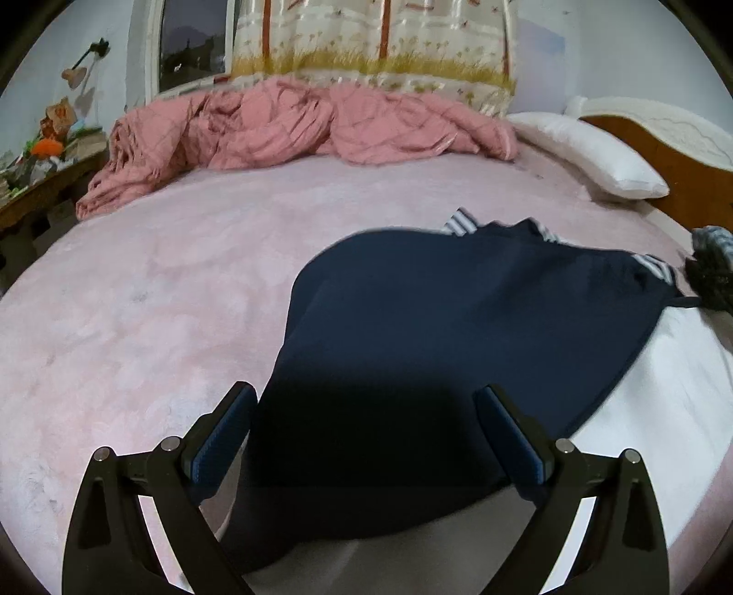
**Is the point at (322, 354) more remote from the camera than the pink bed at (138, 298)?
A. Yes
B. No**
B. No

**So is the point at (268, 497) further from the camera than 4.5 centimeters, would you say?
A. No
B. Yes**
B. Yes

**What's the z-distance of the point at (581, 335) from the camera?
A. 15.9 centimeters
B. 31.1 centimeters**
A. 15.9 centimeters

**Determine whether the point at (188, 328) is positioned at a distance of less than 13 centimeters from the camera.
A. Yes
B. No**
B. No

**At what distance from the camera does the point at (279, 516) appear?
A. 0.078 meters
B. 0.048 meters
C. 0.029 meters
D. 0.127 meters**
A. 0.078 meters

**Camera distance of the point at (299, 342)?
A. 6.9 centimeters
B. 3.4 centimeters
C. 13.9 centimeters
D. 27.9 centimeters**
C. 13.9 centimeters

